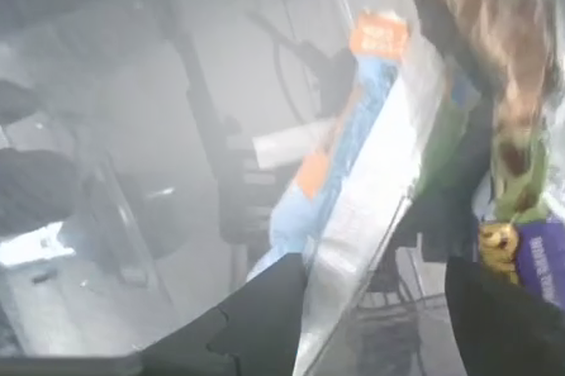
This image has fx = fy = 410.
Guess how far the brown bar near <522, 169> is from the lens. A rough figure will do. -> 86 mm
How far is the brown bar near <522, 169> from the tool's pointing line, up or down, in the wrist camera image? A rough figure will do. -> up 32 mm
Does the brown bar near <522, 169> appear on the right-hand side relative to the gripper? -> yes
